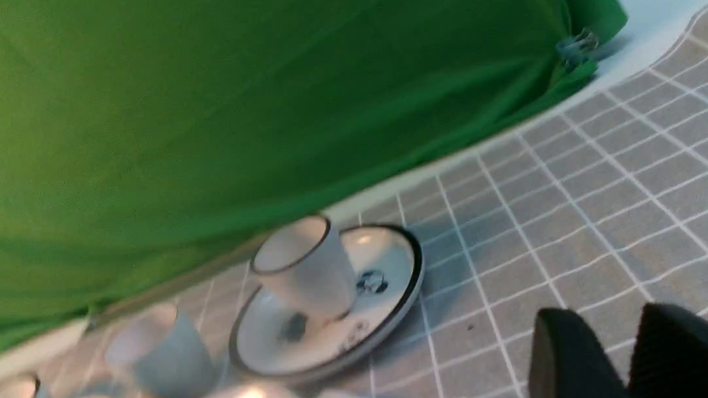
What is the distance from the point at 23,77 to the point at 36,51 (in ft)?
0.12

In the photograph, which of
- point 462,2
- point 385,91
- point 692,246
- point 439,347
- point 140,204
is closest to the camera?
point 692,246

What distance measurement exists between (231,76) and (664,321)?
61.0 centimetres

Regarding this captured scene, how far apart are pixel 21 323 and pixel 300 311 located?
48.3 centimetres

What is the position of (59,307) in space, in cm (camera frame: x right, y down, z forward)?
(-38.5, 14.3, 80.7)

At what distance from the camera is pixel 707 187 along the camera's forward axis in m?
0.41

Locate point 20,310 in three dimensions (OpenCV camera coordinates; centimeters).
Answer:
(-43.8, 14.7, 81.2)

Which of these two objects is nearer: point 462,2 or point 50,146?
point 462,2

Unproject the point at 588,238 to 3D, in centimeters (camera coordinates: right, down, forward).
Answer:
(17.6, 3.0, 43.7)

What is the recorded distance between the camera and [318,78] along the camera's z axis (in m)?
0.65

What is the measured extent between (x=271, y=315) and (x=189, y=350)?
0.08 meters

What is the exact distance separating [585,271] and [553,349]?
34.9cm

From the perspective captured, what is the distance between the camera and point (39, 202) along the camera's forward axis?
2.411ft

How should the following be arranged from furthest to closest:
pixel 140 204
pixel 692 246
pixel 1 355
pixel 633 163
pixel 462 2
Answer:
pixel 1 355
pixel 140 204
pixel 462 2
pixel 633 163
pixel 692 246

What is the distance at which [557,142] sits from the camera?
0.57 m

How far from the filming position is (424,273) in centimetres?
51.1

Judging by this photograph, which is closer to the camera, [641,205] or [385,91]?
[641,205]

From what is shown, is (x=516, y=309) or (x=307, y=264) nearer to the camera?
(x=516, y=309)

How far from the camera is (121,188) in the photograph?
28.42 inches

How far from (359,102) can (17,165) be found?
40.4 cm

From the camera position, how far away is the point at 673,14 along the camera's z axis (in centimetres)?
66.5

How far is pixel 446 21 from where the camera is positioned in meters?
0.62

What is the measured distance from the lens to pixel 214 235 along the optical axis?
739 mm
